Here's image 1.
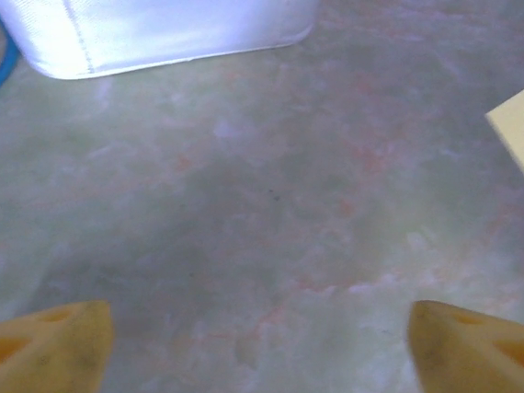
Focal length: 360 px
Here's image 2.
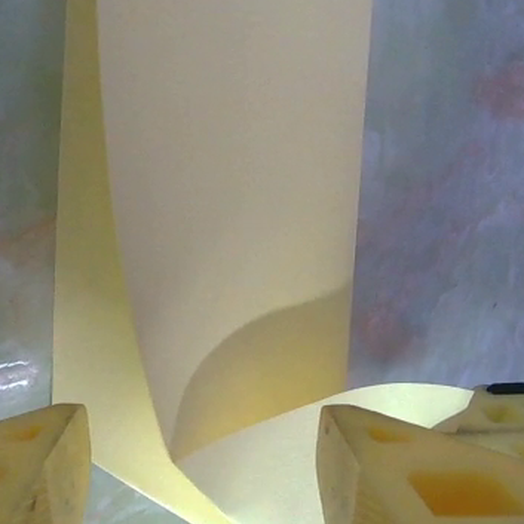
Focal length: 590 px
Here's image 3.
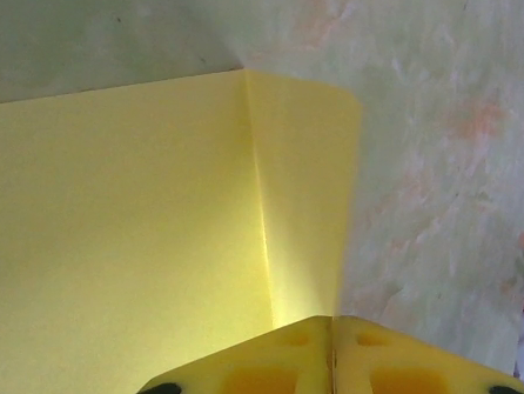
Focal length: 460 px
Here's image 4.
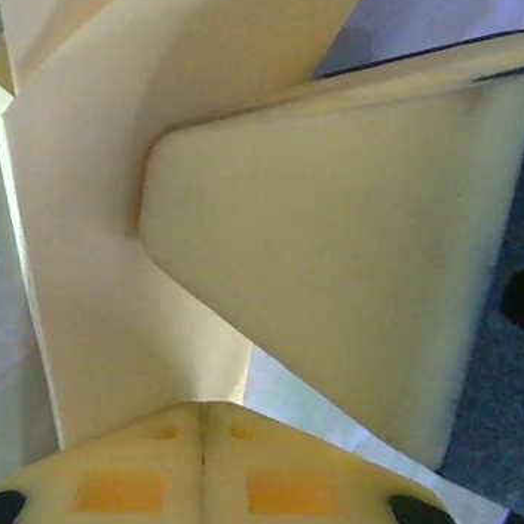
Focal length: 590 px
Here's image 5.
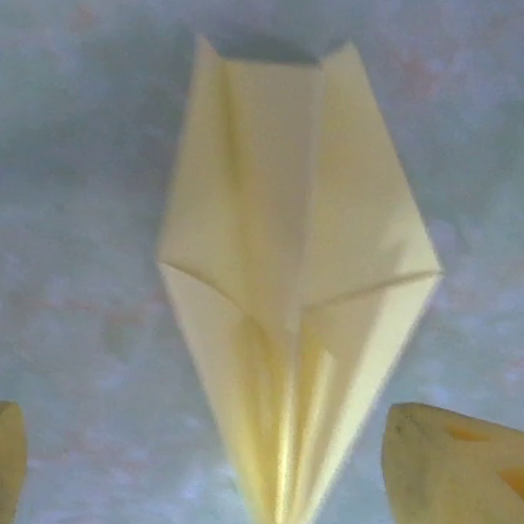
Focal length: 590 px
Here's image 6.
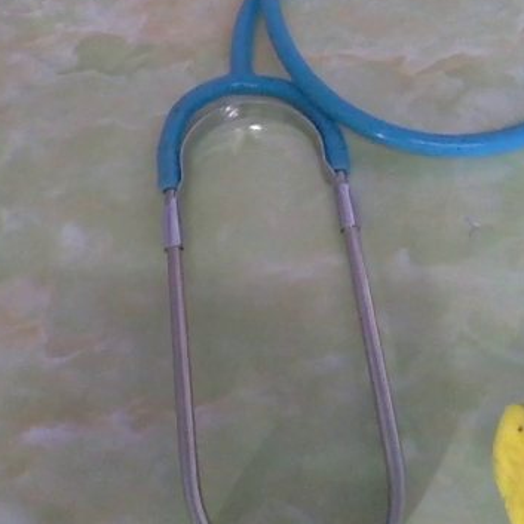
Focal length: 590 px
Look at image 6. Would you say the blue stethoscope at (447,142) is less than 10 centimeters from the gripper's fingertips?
No
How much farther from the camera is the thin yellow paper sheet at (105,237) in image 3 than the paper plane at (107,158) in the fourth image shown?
4.4 centimeters
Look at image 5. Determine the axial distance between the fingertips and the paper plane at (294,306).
Approximately 11.1 centimeters
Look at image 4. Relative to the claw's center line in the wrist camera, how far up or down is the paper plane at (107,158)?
Up: 4.5 centimeters
